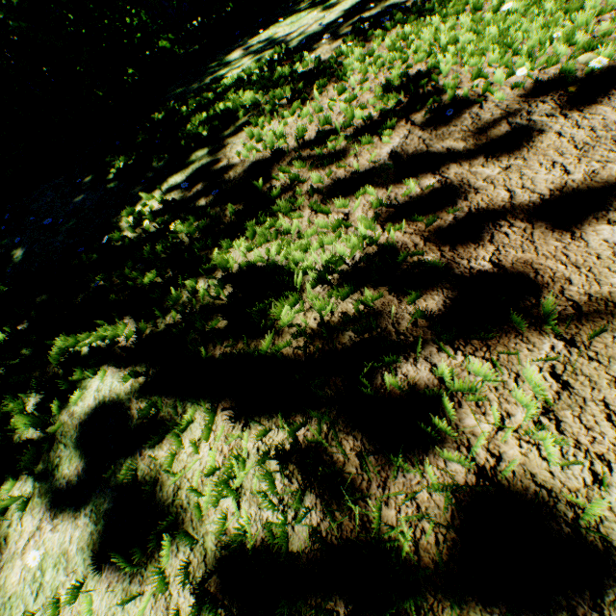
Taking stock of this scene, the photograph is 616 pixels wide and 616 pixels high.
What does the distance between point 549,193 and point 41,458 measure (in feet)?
10.6

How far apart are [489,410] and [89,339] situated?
2525 mm

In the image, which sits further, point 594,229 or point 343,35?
point 343,35

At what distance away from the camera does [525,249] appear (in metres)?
1.57

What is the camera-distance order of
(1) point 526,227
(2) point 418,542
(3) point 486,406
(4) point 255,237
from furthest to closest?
(4) point 255,237 > (1) point 526,227 > (3) point 486,406 > (2) point 418,542

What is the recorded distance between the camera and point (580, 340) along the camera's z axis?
1.26 meters

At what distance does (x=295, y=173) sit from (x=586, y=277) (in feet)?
6.61

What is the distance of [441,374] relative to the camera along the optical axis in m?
1.33

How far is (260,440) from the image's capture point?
1.42m

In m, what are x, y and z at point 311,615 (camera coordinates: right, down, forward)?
(0.01, 1.02, 1.02)

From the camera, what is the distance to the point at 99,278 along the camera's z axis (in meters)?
2.60

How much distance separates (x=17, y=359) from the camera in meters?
2.42

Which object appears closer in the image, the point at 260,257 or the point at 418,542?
the point at 418,542

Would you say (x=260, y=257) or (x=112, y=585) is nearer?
(x=112, y=585)

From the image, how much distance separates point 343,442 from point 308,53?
15.5 feet

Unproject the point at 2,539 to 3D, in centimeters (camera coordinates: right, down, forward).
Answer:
(-155, 118, 157)

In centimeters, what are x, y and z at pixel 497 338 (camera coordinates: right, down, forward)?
(84, 13, 137)

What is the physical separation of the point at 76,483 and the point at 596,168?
3.23 m

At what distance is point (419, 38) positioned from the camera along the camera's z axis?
2.97 metres

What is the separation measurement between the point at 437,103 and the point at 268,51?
3.59 metres

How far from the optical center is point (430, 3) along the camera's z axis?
3486 millimetres

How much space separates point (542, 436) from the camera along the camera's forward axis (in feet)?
3.60

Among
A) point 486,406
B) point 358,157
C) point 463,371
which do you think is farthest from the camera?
point 358,157
